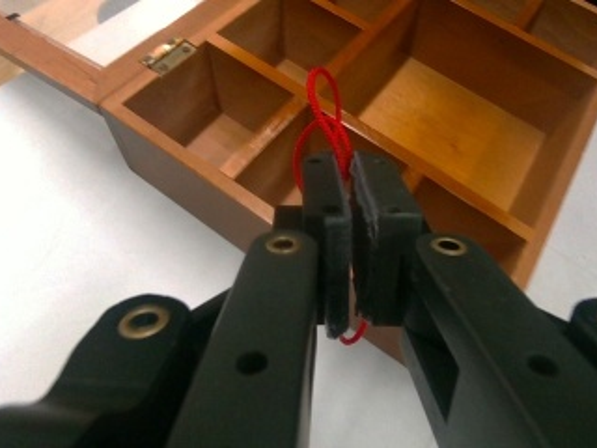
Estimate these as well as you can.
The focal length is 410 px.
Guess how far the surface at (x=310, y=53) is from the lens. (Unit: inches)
10.1 inches or so.
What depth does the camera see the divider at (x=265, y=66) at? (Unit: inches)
It's 7.9 inches away.
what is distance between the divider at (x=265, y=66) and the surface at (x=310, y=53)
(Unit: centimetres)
Estimated: 6.9 centimetres.
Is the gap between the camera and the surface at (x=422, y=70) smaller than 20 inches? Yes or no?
Yes
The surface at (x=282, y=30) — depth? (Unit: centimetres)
Roughly 25.7 centimetres.
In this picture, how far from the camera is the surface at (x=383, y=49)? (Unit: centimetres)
Depth: 23.8 centimetres.
